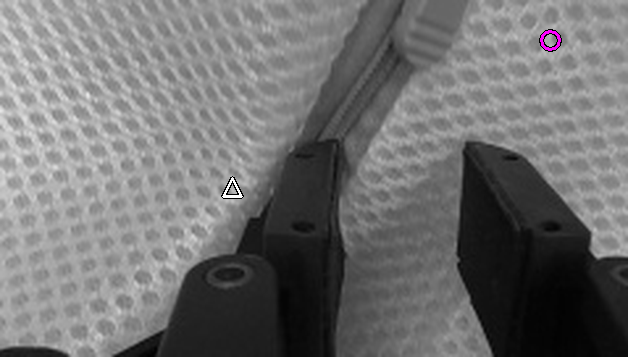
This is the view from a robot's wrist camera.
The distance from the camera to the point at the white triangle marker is 11.5 cm.
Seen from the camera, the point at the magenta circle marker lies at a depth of 11.9 cm.
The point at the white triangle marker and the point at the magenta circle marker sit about 7.4 cm from each other.
